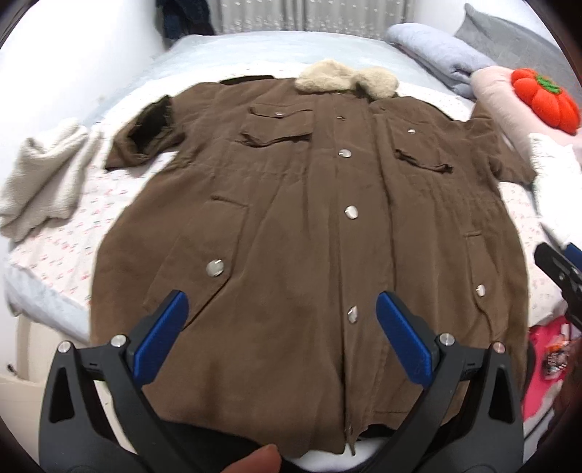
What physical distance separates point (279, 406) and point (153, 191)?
28.2 centimetres

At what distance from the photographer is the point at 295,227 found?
23.5cm

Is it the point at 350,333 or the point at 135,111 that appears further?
the point at 135,111

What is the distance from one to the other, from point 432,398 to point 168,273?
227mm

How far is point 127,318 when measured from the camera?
17.5 centimetres

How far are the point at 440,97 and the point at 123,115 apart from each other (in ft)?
3.256

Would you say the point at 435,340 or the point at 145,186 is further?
the point at 145,186

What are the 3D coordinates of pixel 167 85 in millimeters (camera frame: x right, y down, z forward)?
(-359, -464, 515)

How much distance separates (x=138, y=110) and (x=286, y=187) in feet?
1.669

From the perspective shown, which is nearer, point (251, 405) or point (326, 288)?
point (251, 405)

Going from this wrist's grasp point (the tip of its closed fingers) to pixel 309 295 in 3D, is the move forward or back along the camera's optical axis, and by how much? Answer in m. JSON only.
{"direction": "forward", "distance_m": 0.066}

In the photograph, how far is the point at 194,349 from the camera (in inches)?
6.64

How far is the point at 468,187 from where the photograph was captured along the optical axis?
0.876 feet

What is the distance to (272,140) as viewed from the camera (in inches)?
12.17

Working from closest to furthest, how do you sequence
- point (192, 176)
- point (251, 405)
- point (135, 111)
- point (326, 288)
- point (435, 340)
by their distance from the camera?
point (435, 340) → point (251, 405) → point (326, 288) → point (192, 176) → point (135, 111)

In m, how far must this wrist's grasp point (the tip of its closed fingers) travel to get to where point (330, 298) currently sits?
0.080

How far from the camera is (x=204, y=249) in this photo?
0.719ft

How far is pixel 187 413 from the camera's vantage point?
0.445 ft

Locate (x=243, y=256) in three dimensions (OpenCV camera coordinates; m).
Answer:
(-0.038, 0.021, 0.215)

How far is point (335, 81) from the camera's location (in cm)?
38.5

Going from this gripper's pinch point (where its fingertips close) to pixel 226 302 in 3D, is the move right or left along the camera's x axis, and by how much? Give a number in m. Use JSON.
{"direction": "left", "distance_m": 0.050}

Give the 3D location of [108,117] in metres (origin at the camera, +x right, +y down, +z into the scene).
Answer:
(-0.518, -0.350, 0.447)

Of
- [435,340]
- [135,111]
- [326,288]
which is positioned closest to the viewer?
[435,340]

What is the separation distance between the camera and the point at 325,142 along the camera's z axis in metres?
0.307

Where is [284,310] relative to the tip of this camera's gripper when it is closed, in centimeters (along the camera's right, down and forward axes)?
(0.2, 3.1, 5.8)

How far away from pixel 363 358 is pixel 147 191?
1.016 feet

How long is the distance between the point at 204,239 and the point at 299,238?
3.88 inches
